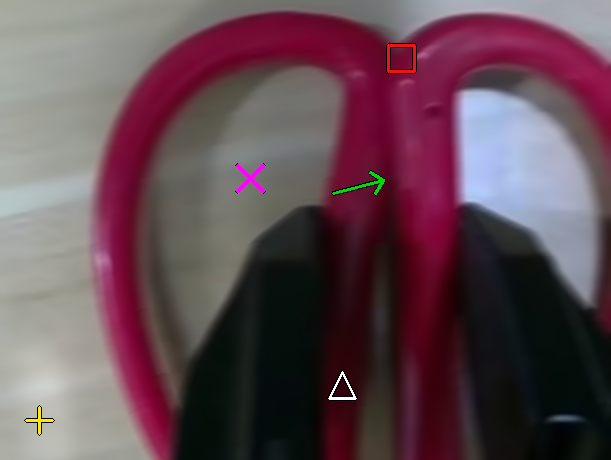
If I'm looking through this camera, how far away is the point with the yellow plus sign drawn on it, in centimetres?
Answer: 14.0
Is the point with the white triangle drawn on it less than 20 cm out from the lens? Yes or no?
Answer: yes
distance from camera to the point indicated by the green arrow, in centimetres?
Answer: 12.4
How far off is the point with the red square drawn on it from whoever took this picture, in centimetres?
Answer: 12.3
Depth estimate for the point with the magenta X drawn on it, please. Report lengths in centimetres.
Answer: 14.0
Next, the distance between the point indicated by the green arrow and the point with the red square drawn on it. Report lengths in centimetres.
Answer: 1.9
